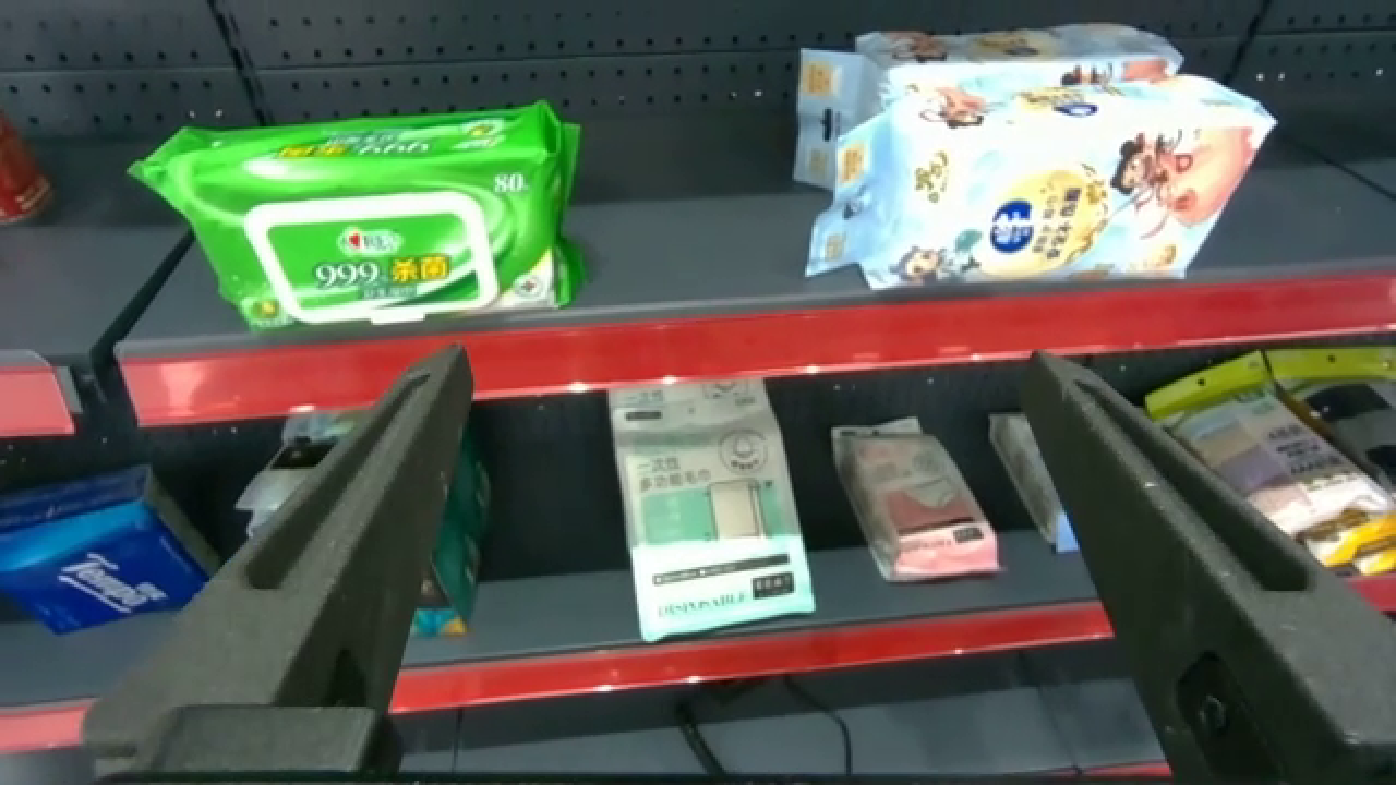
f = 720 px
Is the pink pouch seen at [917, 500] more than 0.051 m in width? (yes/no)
yes

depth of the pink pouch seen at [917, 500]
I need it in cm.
approx. 77.6 cm

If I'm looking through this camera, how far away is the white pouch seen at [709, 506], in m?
approx. 0.710 m

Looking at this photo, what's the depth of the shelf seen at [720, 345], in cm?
approx. 43.1 cm

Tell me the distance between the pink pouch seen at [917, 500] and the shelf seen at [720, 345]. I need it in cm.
approx. 43.4 cm

